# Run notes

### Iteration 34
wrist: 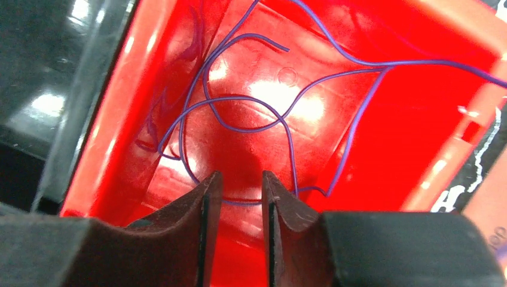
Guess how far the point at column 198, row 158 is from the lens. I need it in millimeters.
164 millimetres
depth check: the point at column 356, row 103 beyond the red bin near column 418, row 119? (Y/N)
Y

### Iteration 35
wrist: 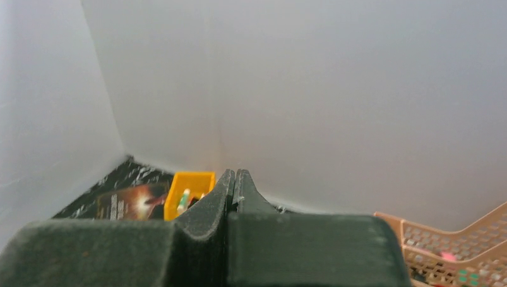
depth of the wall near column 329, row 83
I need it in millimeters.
619 millimetres

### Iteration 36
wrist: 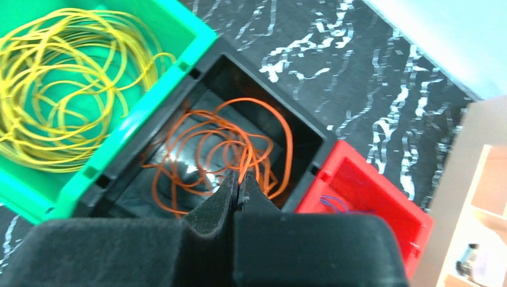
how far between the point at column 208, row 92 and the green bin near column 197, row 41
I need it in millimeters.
77 millimetres
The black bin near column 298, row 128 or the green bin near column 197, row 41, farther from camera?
The black bin
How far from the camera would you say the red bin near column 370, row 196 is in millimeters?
239 millimetres
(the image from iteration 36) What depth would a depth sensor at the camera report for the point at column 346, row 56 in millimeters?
315 millimetres
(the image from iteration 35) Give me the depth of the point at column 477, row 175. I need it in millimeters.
588 millimetres
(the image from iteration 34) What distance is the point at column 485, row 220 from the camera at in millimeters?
167 millimetres
